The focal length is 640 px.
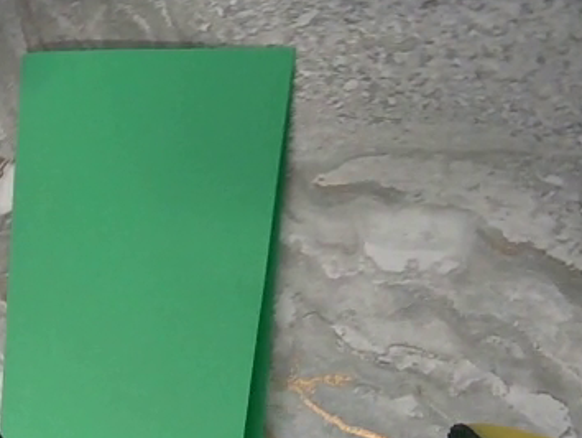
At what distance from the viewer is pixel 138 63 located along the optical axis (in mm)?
180

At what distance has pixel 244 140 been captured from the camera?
16.6 cm

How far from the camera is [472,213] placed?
14.2 centimetres

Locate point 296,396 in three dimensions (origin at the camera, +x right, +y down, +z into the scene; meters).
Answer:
(0.001, 0.044, 0.162)

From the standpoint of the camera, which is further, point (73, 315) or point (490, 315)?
point (73, 315)

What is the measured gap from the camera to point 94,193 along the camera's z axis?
0.620 ft

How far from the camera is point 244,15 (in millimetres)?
164

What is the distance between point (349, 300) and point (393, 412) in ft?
0.090

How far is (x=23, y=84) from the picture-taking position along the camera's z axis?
0.200 meters

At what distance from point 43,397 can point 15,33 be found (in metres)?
0.119

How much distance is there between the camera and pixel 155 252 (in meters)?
0.180

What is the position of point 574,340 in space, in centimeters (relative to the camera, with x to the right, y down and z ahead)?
(5.6, 2.4, 13.4)

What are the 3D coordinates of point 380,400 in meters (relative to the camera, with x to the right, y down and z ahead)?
(0.020, 0.042, 0.153)

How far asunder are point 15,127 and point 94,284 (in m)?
0.061

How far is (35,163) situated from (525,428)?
0.515 feet

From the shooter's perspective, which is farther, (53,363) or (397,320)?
(53,363)

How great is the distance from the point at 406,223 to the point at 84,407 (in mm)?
113

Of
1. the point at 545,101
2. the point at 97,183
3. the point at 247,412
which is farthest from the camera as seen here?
the point at 97,183

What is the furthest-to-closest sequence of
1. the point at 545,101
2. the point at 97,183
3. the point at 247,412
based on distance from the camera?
the point at 97,183, the point at 247,412, the point at 545,101

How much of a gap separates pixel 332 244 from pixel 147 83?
7.1 cm

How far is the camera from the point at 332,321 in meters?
0.157

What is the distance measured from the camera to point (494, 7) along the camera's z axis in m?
0.138

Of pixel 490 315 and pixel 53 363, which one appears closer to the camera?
pixel 490 315
